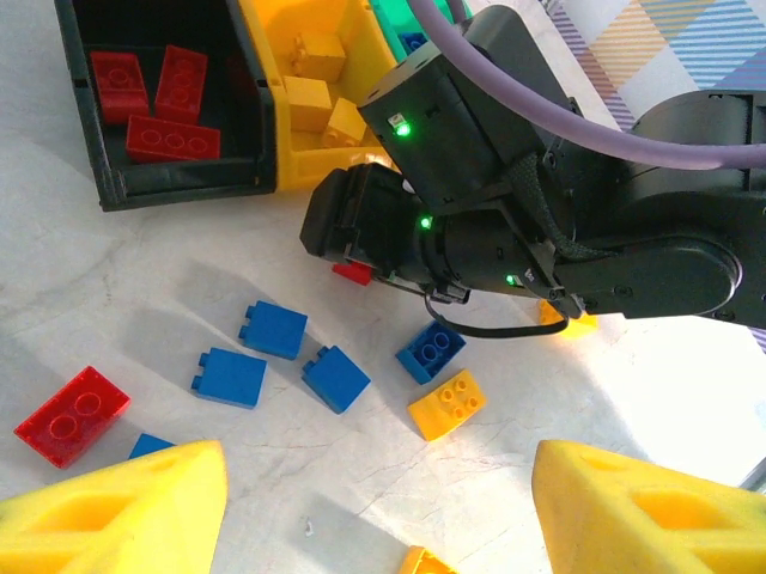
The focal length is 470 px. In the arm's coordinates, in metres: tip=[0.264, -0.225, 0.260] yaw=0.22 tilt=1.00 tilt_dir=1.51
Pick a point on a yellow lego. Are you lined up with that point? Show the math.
Yellow lego: pixel (447, 403)
Spot straight below the gripper: (222, 513)
Error right in the image ≈ 0.151 m
Error up in the image ≈ 0.078 m
Image right, in the arm's axes = (cos(yaw), sin(yaw)) = (cos(0.22), sin(0.22)) = (0.976, 0.218)
Image up, in the arm's axes = (-sin(yaw), cos(yaw)) = (-0.218, 0.976)
Move = error right × image right + error up × image up = 0.151 × (0.976, 0.218) + 0.078 × (-0.218, 0.976) = (0.130, 0.109) m
Target = tip + move = (0.264, -0.225) + (0.130, 0.109) = (0.394, -0.116) m
Length of the move = √(0.130² + 0.109²) = 0.170 m
Lined up (within 0.02 m)? 0.170 ≥ 0.02, so no
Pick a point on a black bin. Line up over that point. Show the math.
Black bin: pixel (181, 189)
Spot straight below the gripper: (222, 513)
Error right in the image ≈ -0.062 m
Error up in the image ≈ 0.202 m
Image right, in the arm's axes = (cos(yaw), sin(yaw)) = (cos(0.22), sin(0.22)) = (0.976, 0.218)
Image up, in the arm's axes = (-sin(yaw), cos(yaw)) = (-0.218, 0.976)
Move = error right × image right + error up × image up = -0.062 × (0.976, 0.218) + 0.202 × (-0.218, 0.976) = (-0.105, 0.184) m
Target = tip + move = (0.264, -0.225) + (-0.105, 0.184) = (0.159, -0.041) m
Length of the move = √((-0.105)² + 0.184²) = 0.212 m
Lined up before moving (within 0.02 m)? 0.212 ≥ 0.02, so no
